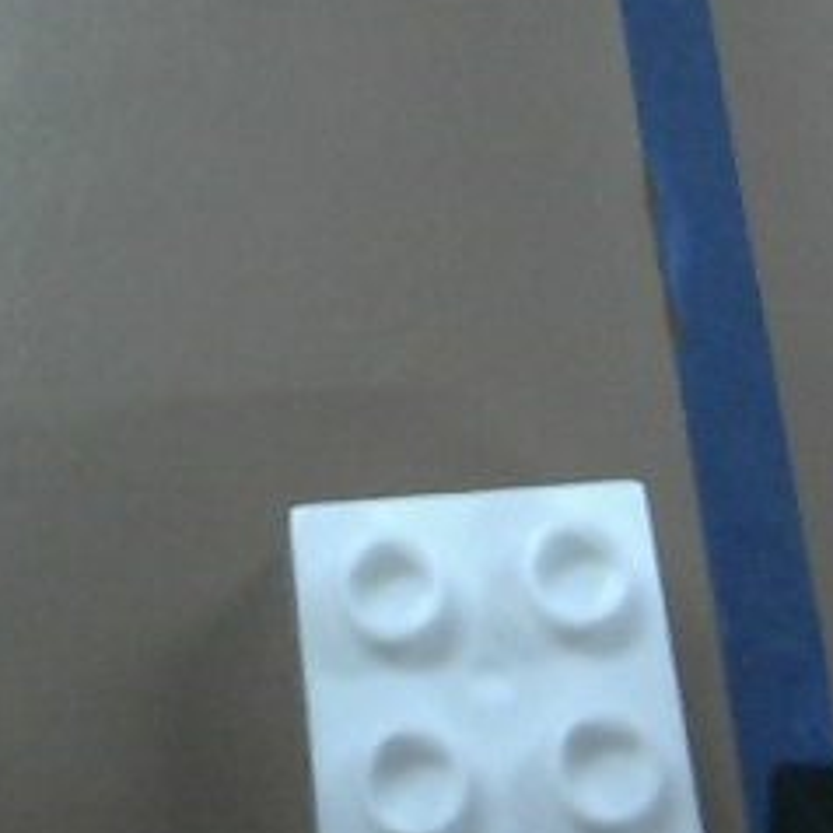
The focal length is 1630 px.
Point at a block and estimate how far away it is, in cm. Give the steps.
Location: (498, 722)
Edge pixels: (304, 699), (674, 668)
Apparent size = √((674 - 304)² + (699 - 668)²) = 371 px
Physical size ≈ 3.2 cm
Distance = focal length · physical size / apparent size = 1630 · 3.2 / 371 = 14.1 cm
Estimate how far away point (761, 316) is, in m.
0.17
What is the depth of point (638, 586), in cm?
14.2
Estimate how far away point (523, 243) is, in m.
0.17
